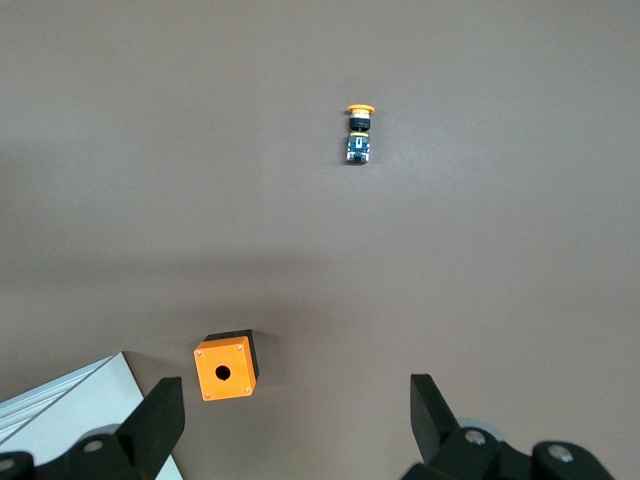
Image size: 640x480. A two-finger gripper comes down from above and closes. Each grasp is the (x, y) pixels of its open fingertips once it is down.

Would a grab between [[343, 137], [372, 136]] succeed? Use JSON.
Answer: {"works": true}

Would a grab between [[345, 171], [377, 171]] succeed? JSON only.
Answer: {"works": false, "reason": "misses"}

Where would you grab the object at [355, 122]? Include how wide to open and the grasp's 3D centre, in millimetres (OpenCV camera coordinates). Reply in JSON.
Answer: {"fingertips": [[342, 134], [374, 136]], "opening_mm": 47, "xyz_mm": [52, -152, 557]}

